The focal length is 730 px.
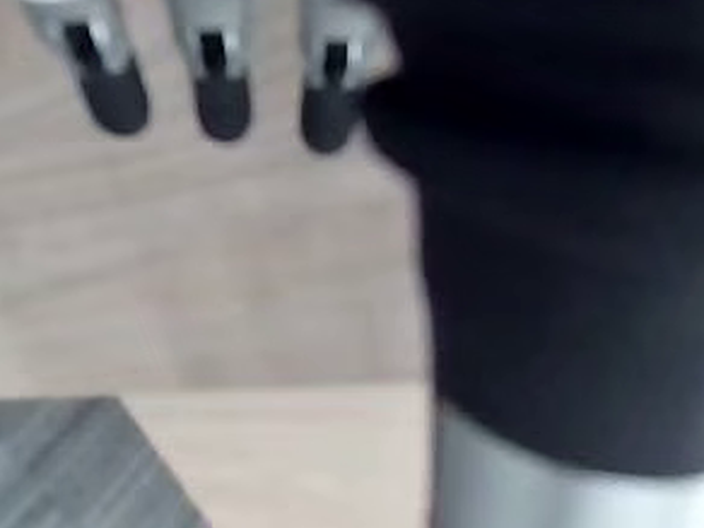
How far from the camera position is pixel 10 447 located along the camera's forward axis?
0.66 metres

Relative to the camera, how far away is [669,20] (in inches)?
2.66

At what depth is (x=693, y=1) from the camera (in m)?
0.07

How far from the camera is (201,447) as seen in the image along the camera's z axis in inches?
28.69

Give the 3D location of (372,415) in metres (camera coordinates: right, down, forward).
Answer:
(0.014, 0.116, 0.560)

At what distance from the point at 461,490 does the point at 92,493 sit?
698mm

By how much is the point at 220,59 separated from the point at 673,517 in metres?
0.12

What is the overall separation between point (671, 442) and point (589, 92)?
0.149 feet

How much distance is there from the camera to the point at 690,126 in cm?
7.3

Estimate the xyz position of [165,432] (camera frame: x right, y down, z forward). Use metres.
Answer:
(-0.196, 0.175, 0.748)

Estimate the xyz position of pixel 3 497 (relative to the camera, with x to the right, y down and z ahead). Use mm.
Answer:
(-319, 212, 645)

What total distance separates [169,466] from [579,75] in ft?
2.59

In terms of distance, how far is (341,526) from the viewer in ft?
2.24

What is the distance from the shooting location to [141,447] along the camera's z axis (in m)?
0.77

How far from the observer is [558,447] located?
0.317 feet

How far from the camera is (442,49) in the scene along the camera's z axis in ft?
0.27
